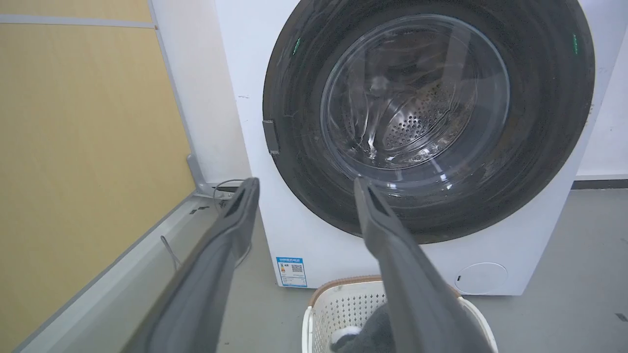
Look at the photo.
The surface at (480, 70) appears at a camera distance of 37.6 centimeters.
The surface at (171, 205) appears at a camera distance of 99.7 centimeters.
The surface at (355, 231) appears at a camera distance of 48.0 centimeters.
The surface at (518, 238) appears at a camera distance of 47.6 centimeters.
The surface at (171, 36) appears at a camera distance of 91.3 centimeters.
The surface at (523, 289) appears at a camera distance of 54.2 centimeters.
